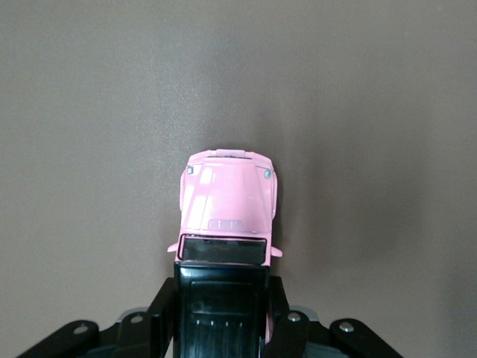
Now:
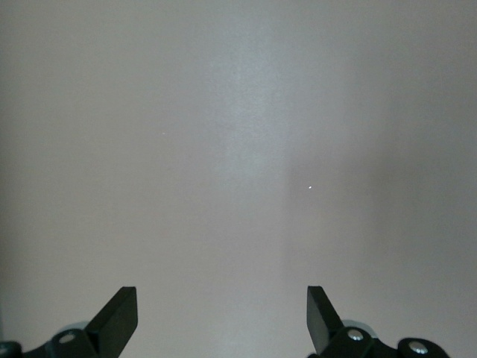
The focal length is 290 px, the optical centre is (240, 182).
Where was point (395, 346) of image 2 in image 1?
on the gripper
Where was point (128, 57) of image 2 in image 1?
out of view
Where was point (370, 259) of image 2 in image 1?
out of view
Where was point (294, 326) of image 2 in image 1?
out of view
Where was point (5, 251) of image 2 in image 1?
out of view
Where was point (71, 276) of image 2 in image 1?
out of view
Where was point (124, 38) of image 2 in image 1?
out of view
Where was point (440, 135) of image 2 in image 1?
out of view
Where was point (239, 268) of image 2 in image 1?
out of view
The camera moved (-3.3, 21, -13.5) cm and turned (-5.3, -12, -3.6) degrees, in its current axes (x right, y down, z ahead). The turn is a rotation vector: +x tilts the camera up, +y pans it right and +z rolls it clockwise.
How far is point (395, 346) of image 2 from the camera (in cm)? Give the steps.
In image 1: it moves with the camera, so can't triangulate
Depth ≈ 34.0 cm
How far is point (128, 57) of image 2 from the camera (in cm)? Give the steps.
In image 1: out of view, so can't triangulate
Depth ≈ 35.8 cm
